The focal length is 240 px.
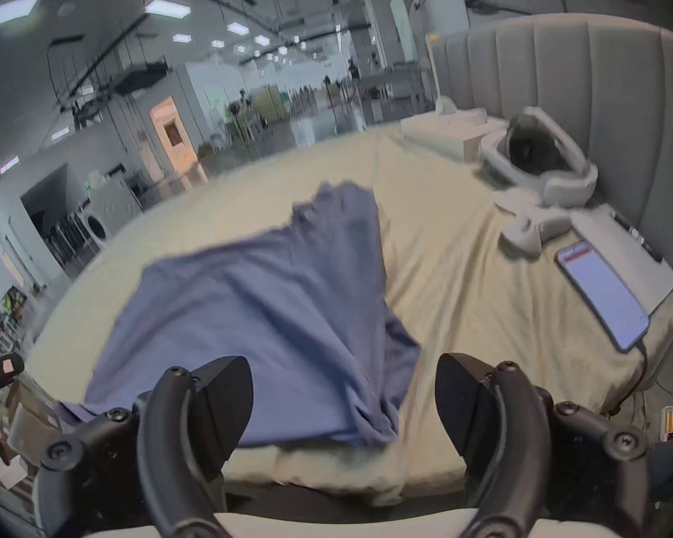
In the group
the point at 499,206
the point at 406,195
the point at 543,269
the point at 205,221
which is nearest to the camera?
the point at 543,269

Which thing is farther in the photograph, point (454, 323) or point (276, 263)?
point (276, 263)

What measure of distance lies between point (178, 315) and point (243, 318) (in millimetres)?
144

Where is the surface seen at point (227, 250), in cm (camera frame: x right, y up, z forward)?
(-22.2, 3.5, 46.3)

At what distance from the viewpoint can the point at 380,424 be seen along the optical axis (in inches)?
6.63

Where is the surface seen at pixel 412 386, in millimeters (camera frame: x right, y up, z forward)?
(68, -107, 198)

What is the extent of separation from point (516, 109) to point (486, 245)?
462mm

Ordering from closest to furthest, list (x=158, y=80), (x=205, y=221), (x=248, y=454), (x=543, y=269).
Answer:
1. (x=248, y=454)
2. (x=543, y=269)
3. (x=205, y=221)
4. (x=158, y=80)

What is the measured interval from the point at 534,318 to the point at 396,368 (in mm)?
157

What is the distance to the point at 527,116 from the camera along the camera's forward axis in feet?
0.959

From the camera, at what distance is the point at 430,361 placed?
21.0 centimetres

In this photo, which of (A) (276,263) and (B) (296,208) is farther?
(B) (296,208)

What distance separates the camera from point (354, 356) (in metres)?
0.222

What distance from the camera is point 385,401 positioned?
191 millimetres

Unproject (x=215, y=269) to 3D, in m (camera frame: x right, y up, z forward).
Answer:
(-0.229, -0.002, 0.425)

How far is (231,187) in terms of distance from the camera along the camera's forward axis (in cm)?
81.7

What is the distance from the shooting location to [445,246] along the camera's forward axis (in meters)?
0.310

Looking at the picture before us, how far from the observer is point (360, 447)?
0.565 feet

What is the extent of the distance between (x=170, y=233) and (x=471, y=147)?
0.888 m

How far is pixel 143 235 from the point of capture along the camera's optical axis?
2.565 feet

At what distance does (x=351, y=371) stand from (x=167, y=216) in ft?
3.325

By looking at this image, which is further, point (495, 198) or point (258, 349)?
point (495, 198)

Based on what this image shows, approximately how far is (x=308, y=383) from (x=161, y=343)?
0.261 m
